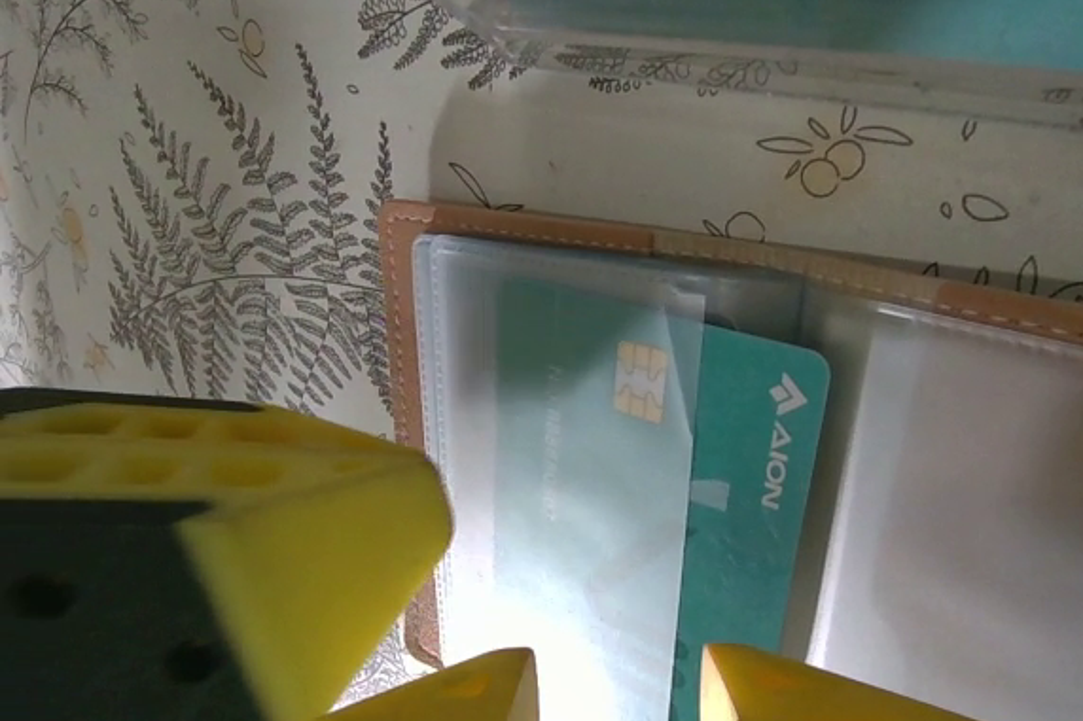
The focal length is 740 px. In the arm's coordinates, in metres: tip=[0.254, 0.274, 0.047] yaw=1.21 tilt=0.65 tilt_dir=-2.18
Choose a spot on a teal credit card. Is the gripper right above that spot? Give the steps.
Teal credit card: at (748, 496)
Where the gripper would land: (701, 609)
Offset right in the image ≈ 0.007 m
Offset up in the image ≈ 0.020 m
Image right, in the arm's axes = (cos(yaw), sin(yaw)) = (cos(1.21), sin(1.21)) = (0.353, 0.936)
Image up, in the arm's axes = (-sin(yaw), cos(yaw)) = (-0.936, 0.353)
Move = offset right * image right + offset up * image up = 0.007 * (0.353, 0.936) + 0.020 * (-0.936, 0.353) = (-0.016, 0.014) m
Target = tip + move = (0.254, 0.274) + (-0.016, 0.014) = (0.238, 0.288) m
Length of the move = sqrt((-0.016)^2 + 0.014^2) = 0.021 m
Lined up (within 0.02 m)? 0.021 >= 0.02, so no
